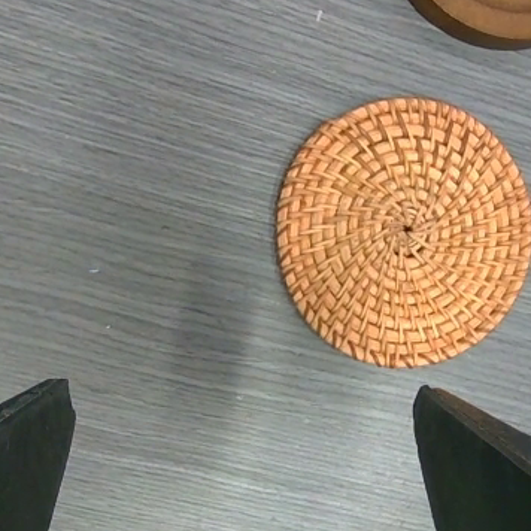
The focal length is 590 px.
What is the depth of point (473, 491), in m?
0.111
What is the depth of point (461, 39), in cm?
23.2
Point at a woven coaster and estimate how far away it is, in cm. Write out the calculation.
Pixel: (404, 211)
Opposite edges: (404, 99), (404, 366)
Span in the image = 366 - 99 = 267 px
Actual span ≈ 10.5 cm
Depth = focal length · actual span / span in the image = 590 · 10.5 / 267 = 23.2 cm
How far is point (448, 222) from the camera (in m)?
0.234
